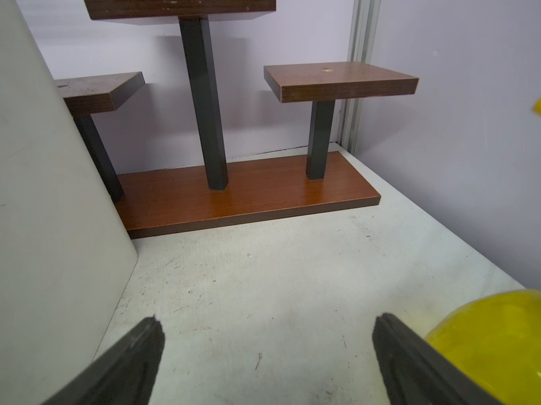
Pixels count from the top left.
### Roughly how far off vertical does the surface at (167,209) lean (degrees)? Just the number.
88

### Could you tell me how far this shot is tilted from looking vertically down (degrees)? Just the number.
54

